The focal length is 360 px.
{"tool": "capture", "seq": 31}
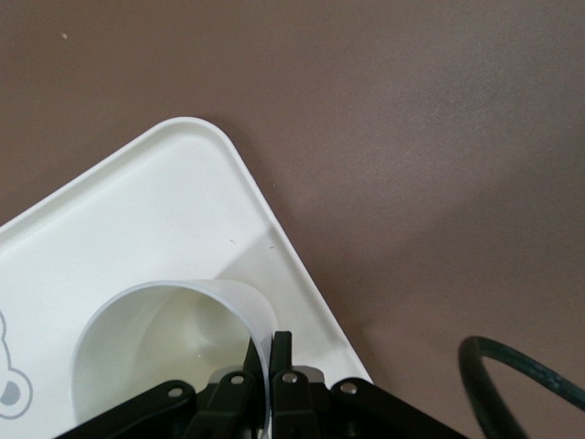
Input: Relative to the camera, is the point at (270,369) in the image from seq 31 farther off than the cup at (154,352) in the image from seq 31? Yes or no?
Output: no
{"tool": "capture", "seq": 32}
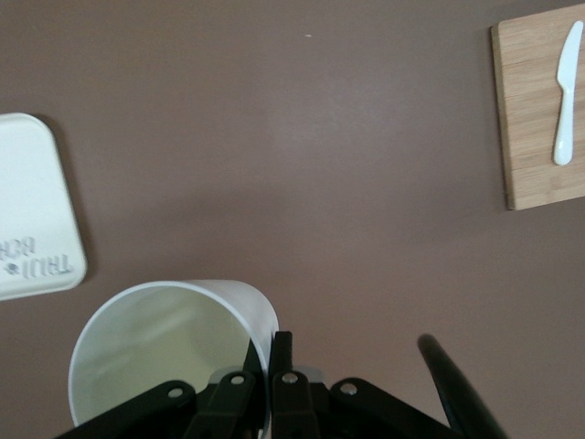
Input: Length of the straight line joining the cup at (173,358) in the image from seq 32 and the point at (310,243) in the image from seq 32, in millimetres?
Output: 294 mm or so.
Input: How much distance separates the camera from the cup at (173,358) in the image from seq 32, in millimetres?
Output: The cup at (173,358) in the image from seq 32 sits about 197 mm away.
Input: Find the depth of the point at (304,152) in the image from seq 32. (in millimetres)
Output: It's 452 mm away.
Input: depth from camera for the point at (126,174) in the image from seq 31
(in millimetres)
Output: Somewhere near 213 mm.
